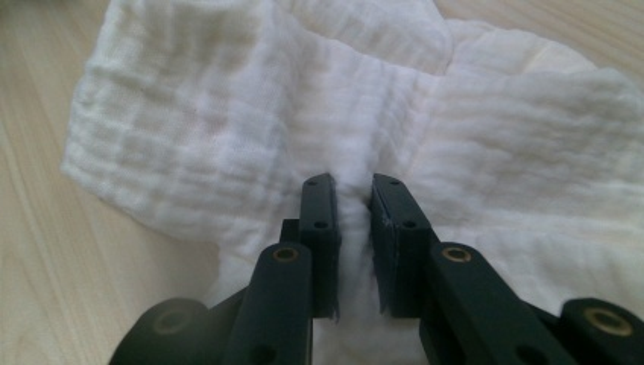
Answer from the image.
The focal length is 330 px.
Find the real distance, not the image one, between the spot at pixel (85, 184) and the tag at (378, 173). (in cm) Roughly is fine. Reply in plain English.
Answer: I don't see the tag anywhere in the frame.
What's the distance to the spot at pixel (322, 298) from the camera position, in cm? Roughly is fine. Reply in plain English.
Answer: Roughly 7 cm from the viewpoint.
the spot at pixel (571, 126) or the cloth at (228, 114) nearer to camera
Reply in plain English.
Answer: The spot at pixel (571, 126) sits closer.
